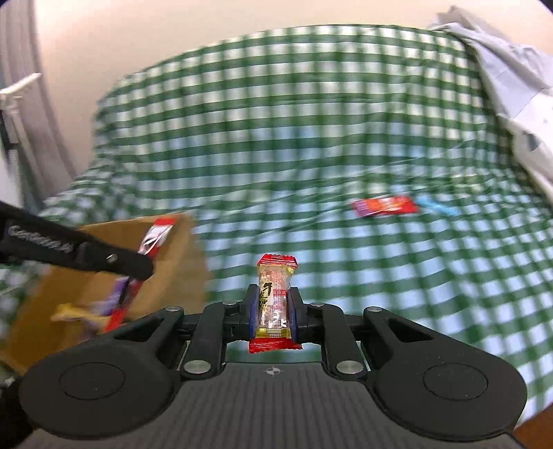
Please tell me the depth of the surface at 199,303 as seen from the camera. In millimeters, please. ~400 millimeters
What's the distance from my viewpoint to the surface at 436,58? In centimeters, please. ~50.1 centimeters
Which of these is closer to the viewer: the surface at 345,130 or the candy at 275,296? The candy at 275,296
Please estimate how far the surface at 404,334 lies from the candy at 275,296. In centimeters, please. ~7.0 centimeters
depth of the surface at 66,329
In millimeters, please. ~342 millimeters
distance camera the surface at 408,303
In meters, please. ~0.347 meters
